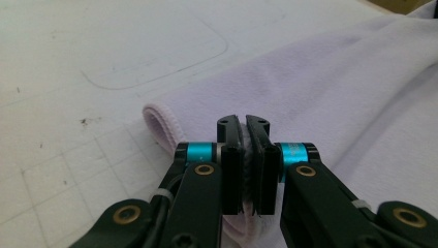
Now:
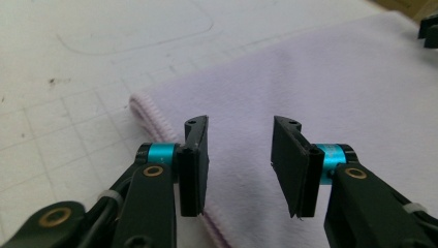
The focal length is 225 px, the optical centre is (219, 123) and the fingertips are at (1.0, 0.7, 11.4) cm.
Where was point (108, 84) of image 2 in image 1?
[137, 119]
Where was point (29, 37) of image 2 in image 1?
[56, 77]
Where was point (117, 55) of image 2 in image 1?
[141, 87]
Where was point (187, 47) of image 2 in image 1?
[206, 71]
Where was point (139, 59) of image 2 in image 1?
[163, 89]
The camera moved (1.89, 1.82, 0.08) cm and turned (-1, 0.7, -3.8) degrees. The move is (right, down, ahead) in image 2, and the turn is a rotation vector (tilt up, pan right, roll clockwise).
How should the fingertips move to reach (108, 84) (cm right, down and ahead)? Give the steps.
Same point in image 1: (137, 119)
Lens distortion: small
Without the rotation = (137, 119) rotated by (1, -0.7, 3.8) degrees = (134, 109)
Shift in x = 134 - 108 = 26 px
Pixels from centre = 134 - 219 = -85 px
Depth = (focal length * move right - pixels from centre * move ahead) / shift = (225 * 1.89 - (-85) * 0.08) / 26 = (425.25 - (-6.8)) / 26 = 432.05 / 26 = 16.6 cm
Right of the camera = (x - centre x) * depth / focal length = (108 - 219) * 16.6 / 225 = -8.2 cm
Down from the camera = (y - centre y) * depth / focal length = (84 - 123) * 16.6 / 225 = -2.9 cm
Offset = (right, down, depth) - fingertips = (-8.2, -2.9, 16.6) - (1.0, 0.7, 11.4) = (-9.2, -3.6, 5.2) cm
Between the fingers? no
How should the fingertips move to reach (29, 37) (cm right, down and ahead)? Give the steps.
Same point in image 1: (56, 77)
Lens distortion: small
Without the rotation = (56, 77) rotated by (1, -0.7, 3.8) degrees = (55, 62)
Shift in x = 55 - 29 = 26 px
Pixels from centre = 55 - 219 = -164 px
Depth = (focal length * move right - pixels from centre * move ahead) / shift = (225 * 1.89 - (-164) * 0.08) / 26 = (425.25 - (-13.12)) / 26 = 438.37 / 26 = 16.9 cm
Right of the camera = (x - centre x) * depth / focal length = (29 - 219) * 16.9 / 225 = -14.3 cm
Down from the camera = (y - centre y) * depth / focal length = (37 - 123) * 16.9 / 225 = -6.5 cm
Offset = (right, down, depth) - fingertips = (-14.3, -6.5, 16.9) - (1.0, 0.7, 11.4) = (-15.3, -7.2, 5.5) cm
Between the fingers? no
